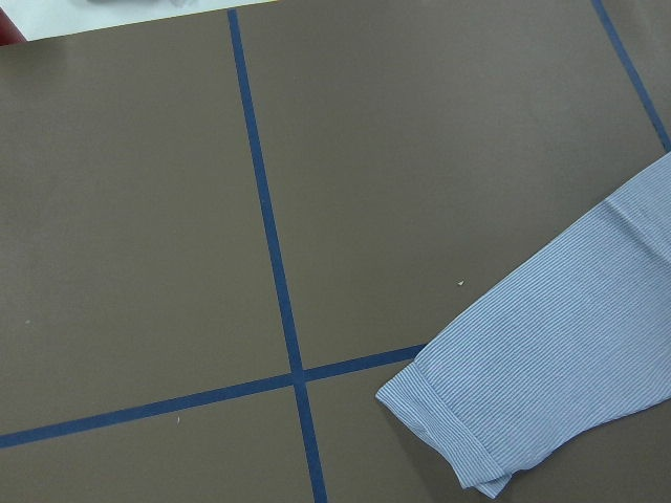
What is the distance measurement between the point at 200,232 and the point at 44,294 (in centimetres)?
14.4

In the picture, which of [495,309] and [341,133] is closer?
[495,309]

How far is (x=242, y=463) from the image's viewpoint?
1.259ft

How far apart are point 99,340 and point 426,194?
1.041ft

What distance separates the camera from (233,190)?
46.0 centimetres

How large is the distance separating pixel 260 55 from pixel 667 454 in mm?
520

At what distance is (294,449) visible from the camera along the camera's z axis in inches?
15.27

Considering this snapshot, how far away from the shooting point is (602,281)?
1.423 feet

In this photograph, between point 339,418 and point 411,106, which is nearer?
point 339,418

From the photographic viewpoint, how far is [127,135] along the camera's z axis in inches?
18.76

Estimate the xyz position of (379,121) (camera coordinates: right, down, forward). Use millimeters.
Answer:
(43, -133, 485)

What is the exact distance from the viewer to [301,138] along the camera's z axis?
47.8 cm

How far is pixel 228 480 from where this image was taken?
38.0 centimetres

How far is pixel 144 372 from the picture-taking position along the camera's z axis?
40.5cm

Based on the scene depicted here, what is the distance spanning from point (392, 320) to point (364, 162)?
155mm

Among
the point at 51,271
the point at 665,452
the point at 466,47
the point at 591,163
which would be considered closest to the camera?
the point at 665,452

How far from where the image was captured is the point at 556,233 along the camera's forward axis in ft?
1.479

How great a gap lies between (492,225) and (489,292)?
6.5cm

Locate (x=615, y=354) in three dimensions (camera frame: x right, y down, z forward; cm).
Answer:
(23.8, 8.6, 41.4)

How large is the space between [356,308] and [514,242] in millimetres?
158

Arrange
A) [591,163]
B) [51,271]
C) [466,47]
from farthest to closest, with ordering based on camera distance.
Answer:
1. [466,47]
2. [591,163]
3. [51,271]

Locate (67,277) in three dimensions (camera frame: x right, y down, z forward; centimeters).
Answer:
(-23.7, 2.0, 43.0)
